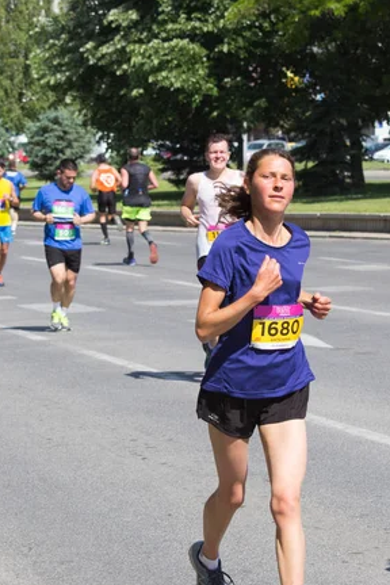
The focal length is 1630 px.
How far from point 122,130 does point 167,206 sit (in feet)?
33.5

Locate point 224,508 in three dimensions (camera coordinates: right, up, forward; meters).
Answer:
(0.10, -0.77, 5.84)

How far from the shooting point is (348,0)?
4156 cm

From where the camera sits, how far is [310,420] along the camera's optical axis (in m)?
10.9

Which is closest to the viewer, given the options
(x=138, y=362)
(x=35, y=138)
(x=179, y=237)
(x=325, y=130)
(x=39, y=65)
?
(x=138, y=362)

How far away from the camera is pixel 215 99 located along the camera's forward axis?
52.0 m

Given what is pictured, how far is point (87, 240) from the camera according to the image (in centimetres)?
3679

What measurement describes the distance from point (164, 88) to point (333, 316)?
33.6 m

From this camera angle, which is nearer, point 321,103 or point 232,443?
point 232,443

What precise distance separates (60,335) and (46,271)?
32.8 ft

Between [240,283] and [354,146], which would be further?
[354,146]

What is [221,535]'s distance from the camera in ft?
19.5

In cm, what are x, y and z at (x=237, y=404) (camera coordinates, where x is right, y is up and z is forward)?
(15, -39, 564)

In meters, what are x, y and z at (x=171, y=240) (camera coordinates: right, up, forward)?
(-0.52, 1.14, 35.83)

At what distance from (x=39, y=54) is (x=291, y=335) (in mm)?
52178

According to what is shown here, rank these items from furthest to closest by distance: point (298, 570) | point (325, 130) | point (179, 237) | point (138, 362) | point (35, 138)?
point (35, 138) → point (325, 130) → point (179, 237) → point (138, 362) → point (298, 570)

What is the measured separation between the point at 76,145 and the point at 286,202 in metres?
66.8

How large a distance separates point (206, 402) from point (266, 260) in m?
0.59

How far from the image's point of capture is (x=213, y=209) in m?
12.1

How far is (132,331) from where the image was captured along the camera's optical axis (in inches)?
667

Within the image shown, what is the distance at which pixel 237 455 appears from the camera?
569 cm

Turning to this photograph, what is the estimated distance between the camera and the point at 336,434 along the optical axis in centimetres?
1035
